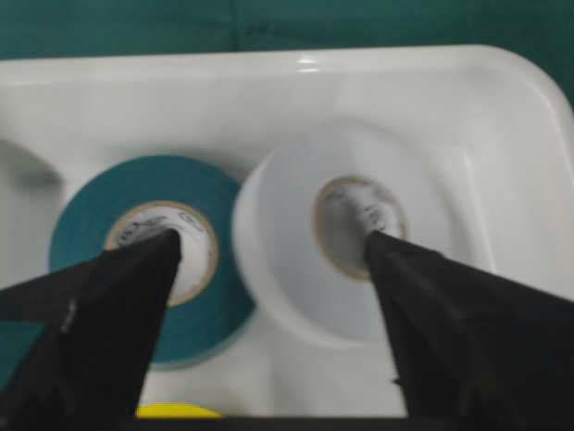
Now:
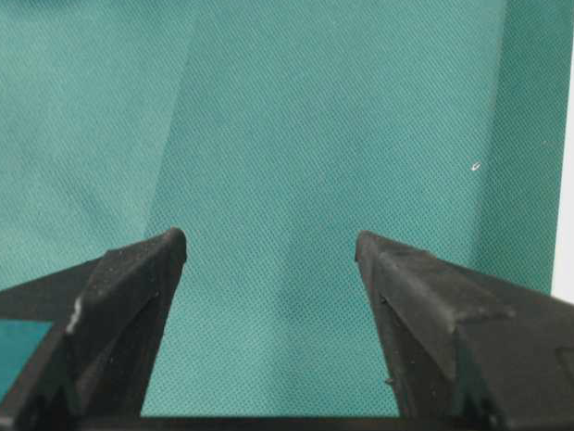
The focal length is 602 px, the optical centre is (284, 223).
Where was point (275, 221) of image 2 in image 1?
out of view
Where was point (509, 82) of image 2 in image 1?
out of view
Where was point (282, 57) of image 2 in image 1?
out of view
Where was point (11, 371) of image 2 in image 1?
on the gripper
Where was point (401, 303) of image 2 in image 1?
on the gripper
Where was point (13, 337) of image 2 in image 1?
on the gripper
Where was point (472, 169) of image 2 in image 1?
out of view
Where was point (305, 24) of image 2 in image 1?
out of view
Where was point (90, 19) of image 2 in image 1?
out of view
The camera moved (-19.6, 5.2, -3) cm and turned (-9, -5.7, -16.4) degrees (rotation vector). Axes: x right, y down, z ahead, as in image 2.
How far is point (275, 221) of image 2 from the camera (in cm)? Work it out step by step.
In image 1: out of view, so can't triangulate
Depth by eye ≈ 22.6 cm
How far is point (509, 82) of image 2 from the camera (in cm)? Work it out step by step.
In image 1: out of view, so can't triangulate
Depth by eye ≈ 24.2 cm
